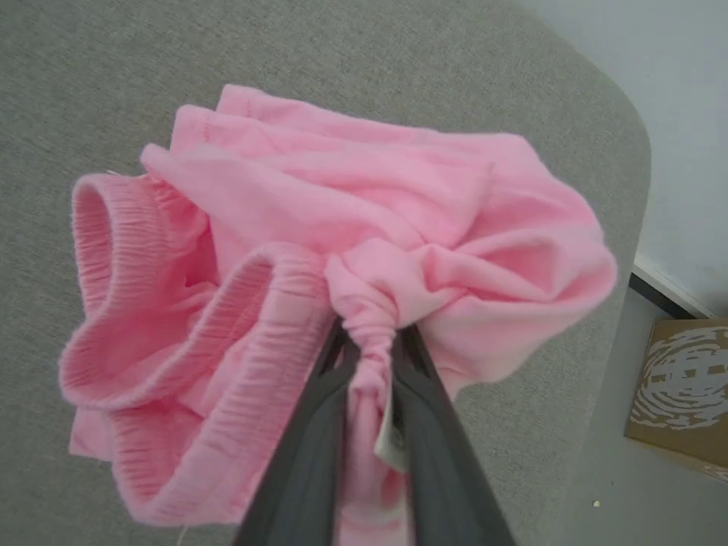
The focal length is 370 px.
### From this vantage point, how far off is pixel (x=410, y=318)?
8.9cm or so.

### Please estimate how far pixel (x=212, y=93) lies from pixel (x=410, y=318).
16.9cm or so.

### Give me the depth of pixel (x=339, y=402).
6.9cm, roughly.

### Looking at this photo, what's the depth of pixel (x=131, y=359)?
Looks like 12.9cm.

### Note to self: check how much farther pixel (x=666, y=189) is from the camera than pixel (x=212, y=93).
Approximately 29.9cm.

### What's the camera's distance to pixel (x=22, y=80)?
16.6cm from the camera.

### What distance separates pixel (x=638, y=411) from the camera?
Around 63.8cm.

